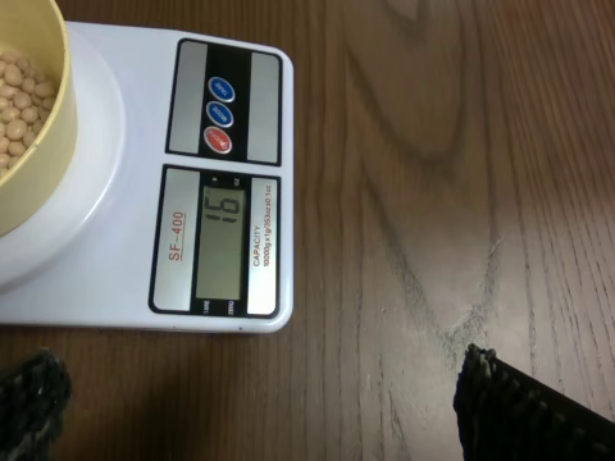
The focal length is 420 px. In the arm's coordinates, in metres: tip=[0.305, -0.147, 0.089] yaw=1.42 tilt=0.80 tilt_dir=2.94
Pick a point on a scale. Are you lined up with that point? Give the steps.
Scale: at (151, 249)
Where the gripper would land if lowered vertically: (252, 378)
Error right in the image: about -0.045 m
Error up in the image: about 0.053 m
Image right, in the arm's axes = (cos(yaw), sin(yaw)) = (cos(1.42), sin(1.42)) = (0.150, 0.989)
Image up, in the arm's axes = (-sin(yaw), cos(yaw)) = (-0.989, 0.150)
Move = error right * image right + error up * image up = -0.045 * (0.150, 0.989) + 0.053 * (-0.989, 0.150) = (-0.059, -0.037) m
Goal = tip + move = (0.305, -0.147) + (-0.059, -0.037) = (0.246, -0.184) m
Distance to move = sqrt((-0.059)^2 + (-0.037)^2) = 0.070 m
Lined up (within 0.02 m)? 0.070 >= 0.02, so no
